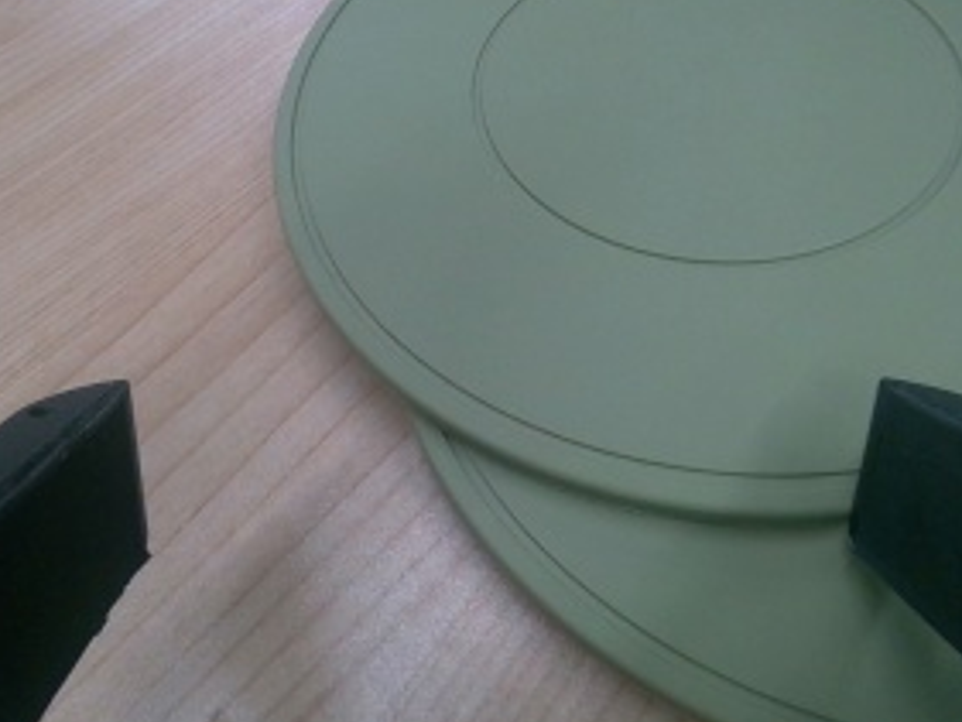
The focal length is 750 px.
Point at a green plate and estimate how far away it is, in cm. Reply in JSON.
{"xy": [737, 610], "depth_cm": 8.6}
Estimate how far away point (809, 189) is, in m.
0.11
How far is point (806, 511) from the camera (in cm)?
8.8
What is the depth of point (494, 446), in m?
0.10
